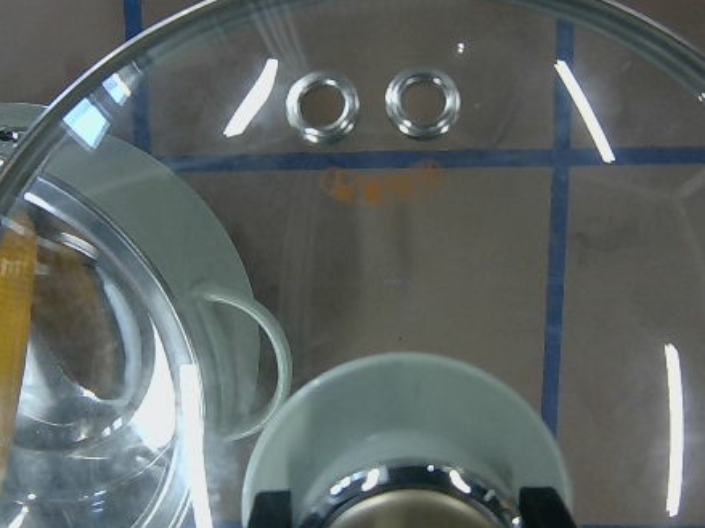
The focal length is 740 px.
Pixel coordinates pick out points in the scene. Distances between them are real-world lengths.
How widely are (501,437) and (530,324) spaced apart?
0.997ft

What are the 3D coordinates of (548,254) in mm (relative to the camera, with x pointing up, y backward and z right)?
(6, -435, 115)

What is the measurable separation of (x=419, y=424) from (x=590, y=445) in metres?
0.345

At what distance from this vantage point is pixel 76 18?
0.421 m

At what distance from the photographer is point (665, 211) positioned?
354 millimetres

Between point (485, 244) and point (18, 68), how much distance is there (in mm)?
291

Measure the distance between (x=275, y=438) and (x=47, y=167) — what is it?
0.091 meters

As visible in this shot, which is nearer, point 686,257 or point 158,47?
point 158,47

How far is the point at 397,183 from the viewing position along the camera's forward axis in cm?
36.5

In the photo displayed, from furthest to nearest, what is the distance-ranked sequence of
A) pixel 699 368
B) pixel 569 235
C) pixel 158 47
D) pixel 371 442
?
pixel 569 235 > pixel 699 368 > pixel 158 47 > pixel 371 442

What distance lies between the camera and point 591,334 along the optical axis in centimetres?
44.3

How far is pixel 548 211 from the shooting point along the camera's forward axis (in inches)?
16.84

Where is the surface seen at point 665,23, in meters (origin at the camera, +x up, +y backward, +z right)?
(0.132, -0.403, 0.171)

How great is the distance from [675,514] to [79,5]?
1.523ft

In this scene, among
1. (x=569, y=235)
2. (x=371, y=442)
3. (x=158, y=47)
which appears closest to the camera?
(x=371, y=442)

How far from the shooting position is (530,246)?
43.4cm

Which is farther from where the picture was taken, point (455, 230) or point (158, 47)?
point (455, 230)

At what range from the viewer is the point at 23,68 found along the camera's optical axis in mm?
429

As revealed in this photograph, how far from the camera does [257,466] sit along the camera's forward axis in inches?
5.96

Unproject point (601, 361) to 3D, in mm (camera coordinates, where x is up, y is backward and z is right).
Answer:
(-59, -445, 149)

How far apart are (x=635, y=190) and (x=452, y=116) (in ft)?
0.330

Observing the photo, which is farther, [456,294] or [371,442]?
[456,294]

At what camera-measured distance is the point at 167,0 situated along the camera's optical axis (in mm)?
416
